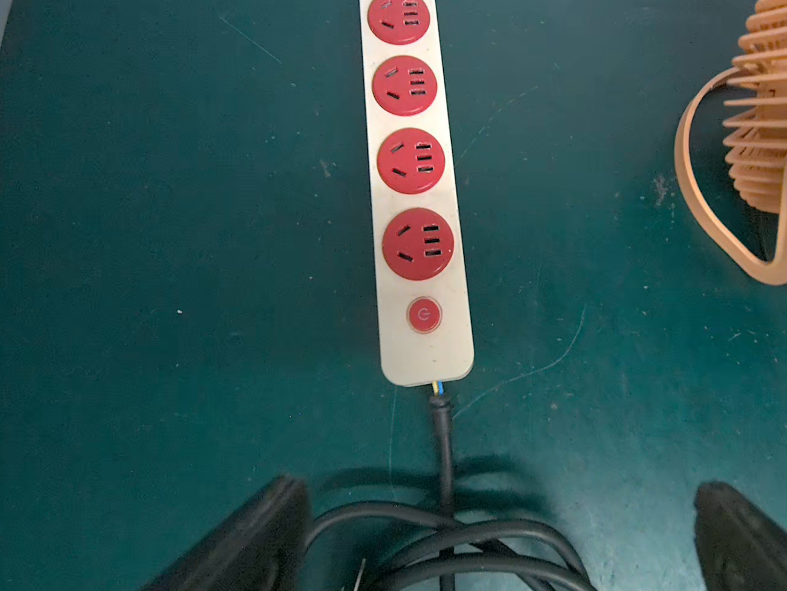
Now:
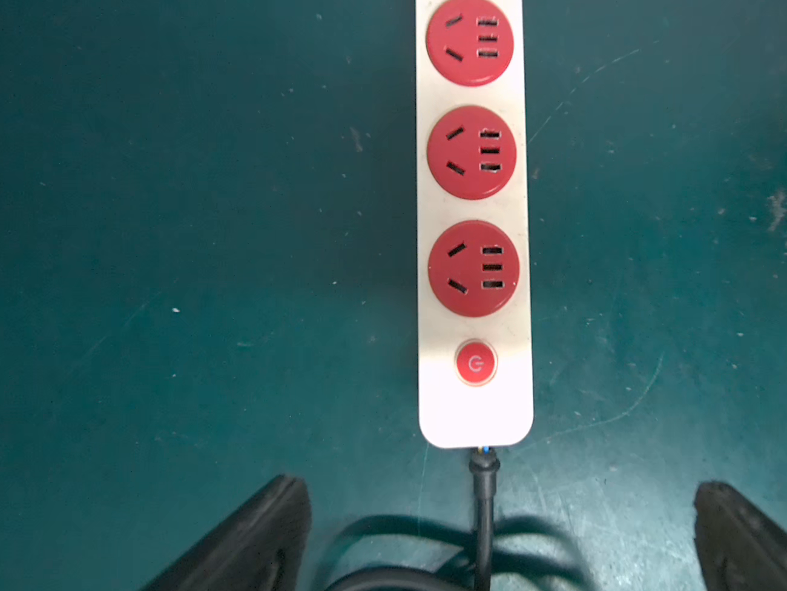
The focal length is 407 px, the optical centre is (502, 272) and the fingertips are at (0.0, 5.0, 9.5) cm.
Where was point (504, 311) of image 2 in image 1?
[444, 273]
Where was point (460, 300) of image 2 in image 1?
[408, 268]
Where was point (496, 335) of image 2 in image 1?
[439, 292]
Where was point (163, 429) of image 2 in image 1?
[166, 411]
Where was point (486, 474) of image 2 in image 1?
[442, 412]
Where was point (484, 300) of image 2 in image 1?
[427, 266]
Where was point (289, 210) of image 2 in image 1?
[272, 225]
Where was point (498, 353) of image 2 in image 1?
[442, 306]
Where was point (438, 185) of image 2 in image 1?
[386, 185]
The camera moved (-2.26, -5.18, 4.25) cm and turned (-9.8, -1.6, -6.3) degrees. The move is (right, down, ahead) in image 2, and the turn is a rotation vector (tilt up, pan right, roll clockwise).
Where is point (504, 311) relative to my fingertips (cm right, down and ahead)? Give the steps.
In image 1: (444, 273)
Lens distortion: small
Corrected for the turn = (444, 273) rotated by (9.8, 1.6, 6.3) degrees = (459, 197)
Parallax in y = 197 - 311 = -114 px
Pixels from centre = 197 - 272 = -75 px
Depth = (focal length * move down - pixels from centre * move ahead) / parallax = (407 * (-5.18) - (-75) * 4.25) / (-114) = (-2108.26 - (-318.75)) / (-114) = -1789.51 / (-114) = 15.7 cm
Right of the camera = (x - centre x) * depth / focal length = (504 - 502) * 15.7 / 407 = 0.1 cm
Down from the camera = (y - centre y) * depth / focal length = (311 - 272) * 15.7 / 407 = 1.5 cm
From the fingertips = (right, down, depth) - fingertips = (0.1, 1.5, 15.7) - (0.0, 5.0, 9.5) = (0.1, -3.5, 6.2) cm
Between the fingers? no
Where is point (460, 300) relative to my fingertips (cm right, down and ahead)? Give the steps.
In image 1: (408, 268)
Lens distortion: small
Corrected for the turn = (408, 268) rotated by (9.8, 1.6, 6.3) degrees = (423, 188)
Parallax in y = 188 - 300 = -112 px
Pixels from centre = 188 - 272 = -84 px
Depth = (focal length * move down - pixels from centre * move ahead) / parallax = (407 * (-5.18) - (-84) * 4.25) / (-112) = (-2108.26 - (-357)) / (-112) = -1751.26 / (-112) = 15.6 cm
Right of the camera = (x - centre x) * depth / focal length = (460 - 502) * 15.6 / 407 = -1.6 cm
Down from the camera = (y - centre y) * depth / focal length = (300 - 272) * 15.6 / 407 = 1.1 cm
From the fingertips = (right, down, depth) - fingertips = (-1.6, 1.1, 15.6) - (0.0, 5.0, 9.5) = (-1.6, -3.9, 6.1) cm
Between the fingers? no
